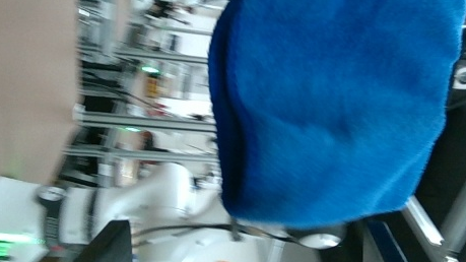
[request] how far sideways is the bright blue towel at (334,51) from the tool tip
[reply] Should be 3.3 centimetres to the right.
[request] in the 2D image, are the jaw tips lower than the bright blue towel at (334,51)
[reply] Yes.
